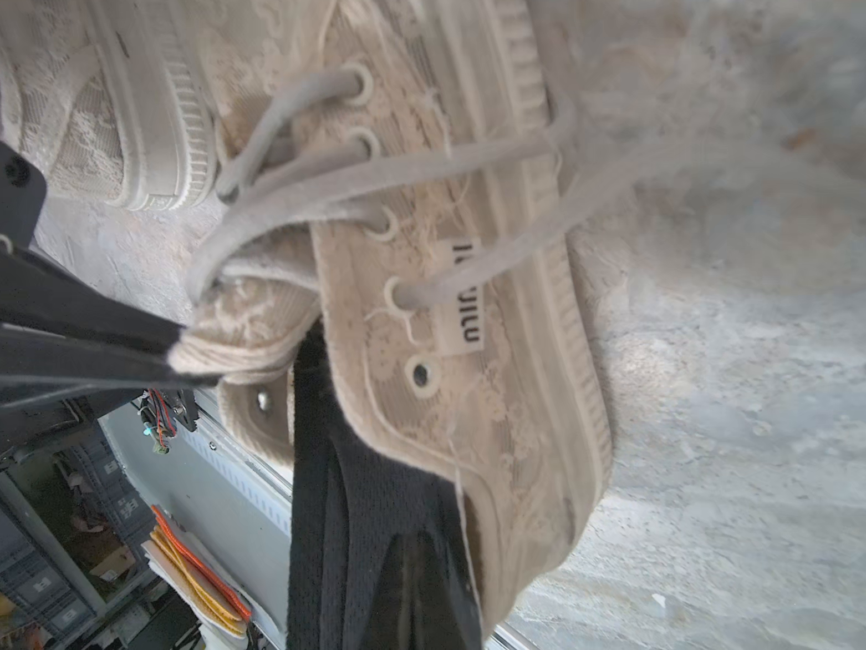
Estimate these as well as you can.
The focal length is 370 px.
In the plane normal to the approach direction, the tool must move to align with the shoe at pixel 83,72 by 137 millimetres to the left and 110 millimetres up.
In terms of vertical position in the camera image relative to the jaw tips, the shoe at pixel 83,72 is further up.
